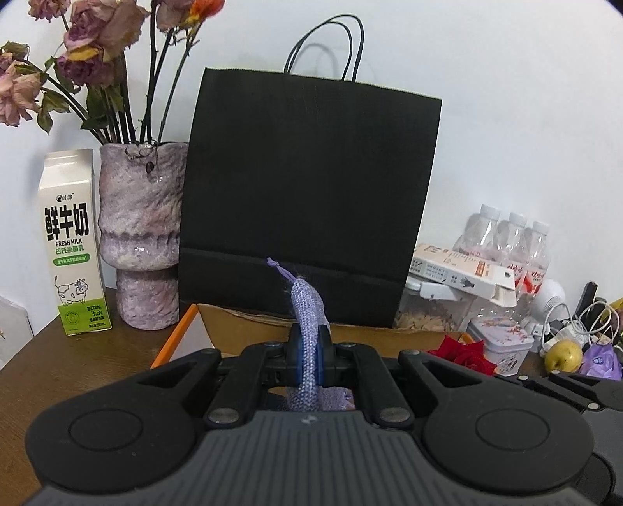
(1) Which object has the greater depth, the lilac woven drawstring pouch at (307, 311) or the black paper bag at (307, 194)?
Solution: The black paper bag is deeper.
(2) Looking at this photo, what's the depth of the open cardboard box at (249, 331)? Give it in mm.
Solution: Close to 315 millimeters.
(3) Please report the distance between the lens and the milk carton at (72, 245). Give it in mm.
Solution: About 259 millimeters from the camera.
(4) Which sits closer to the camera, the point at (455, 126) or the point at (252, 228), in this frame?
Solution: The point at (252, 228) is closer.
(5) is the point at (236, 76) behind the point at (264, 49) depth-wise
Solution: Nope
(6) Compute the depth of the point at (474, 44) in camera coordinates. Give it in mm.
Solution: The camera is 303 millimeters from the point at (474, 44).
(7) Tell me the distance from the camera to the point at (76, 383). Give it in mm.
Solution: I'd say 222 millimeters.
